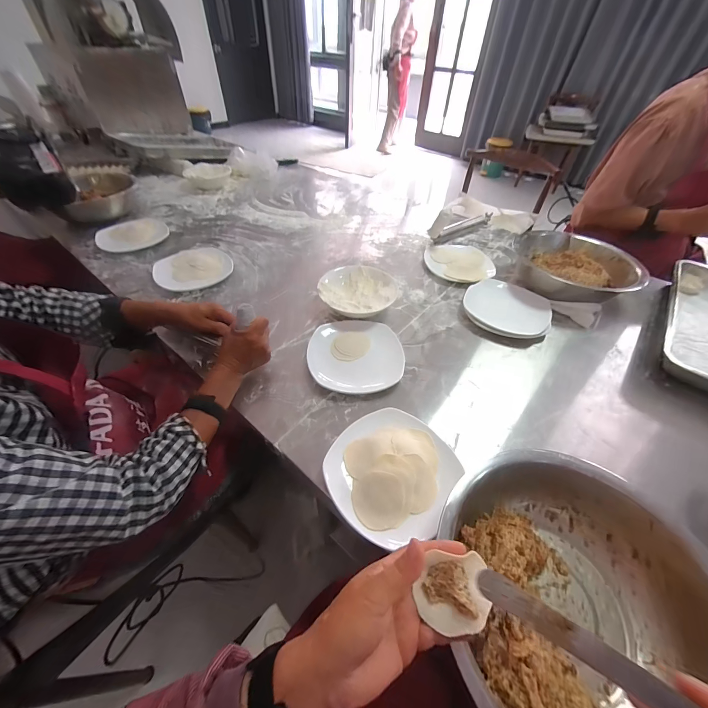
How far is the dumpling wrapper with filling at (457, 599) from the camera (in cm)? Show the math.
Opposite edges: (453, 553), (453, 639)
True span ≈ 7.3 cm
Span in the image = 639 - 553 = 86 px
Focal length ≈ 300 px
Distance from the camera = focal length × true span / span in the image = 300 × 7.3 / 86 = 25.5 cm
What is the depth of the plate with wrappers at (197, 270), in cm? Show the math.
Opposite edges: (152, 277), (233, 262)
True span ≈ 21.0 cm
Span in the image = √((233 - 152)² + (277 - 262)²) = 82 px
Distance from the camera = focal length × true span / span in the image = 300 × 21.0 / 82 = 76.8 cm
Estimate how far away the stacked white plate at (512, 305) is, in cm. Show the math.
Opposite edges: (463, 296), (551, 325)
True span ≈ 21.0 cm
Span in the image = √((551 - 463)² + (325 - 296)²) = 93 px
Distance from the camera = focal length × true span / span in the image = 300 × 21.0 / 93 = 67.7 cm
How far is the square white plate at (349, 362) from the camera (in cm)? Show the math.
Opposite edges: (306, 357), (405, 357)
True span ≈ 19.1 cm
Span in the image = 405 - 306 = 99 px
Distance from the camera = focal length × true span / span in the image = 300 × 19.1 / 99 = 57.9 cm
